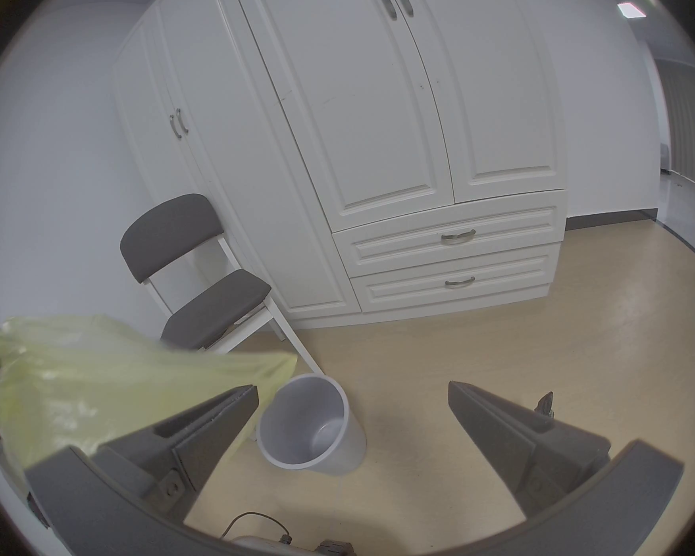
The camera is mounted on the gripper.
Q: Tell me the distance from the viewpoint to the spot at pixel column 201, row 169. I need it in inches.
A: 24.2 inches from the camera.
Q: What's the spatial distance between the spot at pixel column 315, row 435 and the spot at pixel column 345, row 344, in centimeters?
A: approx 38.8 centimeters
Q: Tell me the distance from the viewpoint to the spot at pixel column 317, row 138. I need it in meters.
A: Roughly 0.518 meters from the viewpoint.
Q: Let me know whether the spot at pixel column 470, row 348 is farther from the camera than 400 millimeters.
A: yes
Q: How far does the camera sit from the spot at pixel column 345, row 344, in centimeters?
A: About 85.0 centimeters.
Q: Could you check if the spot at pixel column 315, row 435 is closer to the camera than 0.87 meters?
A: yes
